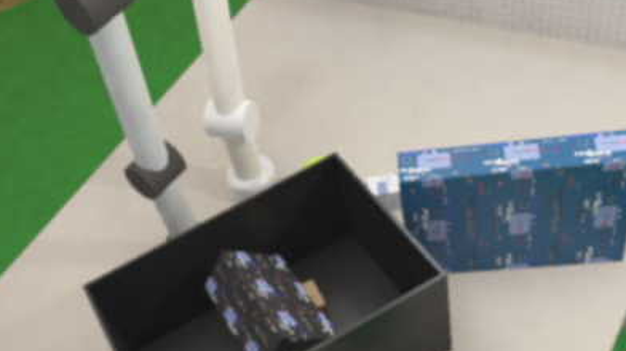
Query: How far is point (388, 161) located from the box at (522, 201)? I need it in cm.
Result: around 32.6 centimeters
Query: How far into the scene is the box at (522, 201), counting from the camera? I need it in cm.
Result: around 100.4 centimeters
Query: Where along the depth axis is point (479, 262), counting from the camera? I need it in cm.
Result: around 109.6 centimeters
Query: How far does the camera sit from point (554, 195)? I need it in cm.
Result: around 99.4 centimeters
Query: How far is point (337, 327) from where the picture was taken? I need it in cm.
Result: around 108.3 centimeters
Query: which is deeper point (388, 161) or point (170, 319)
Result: point (388, 161)
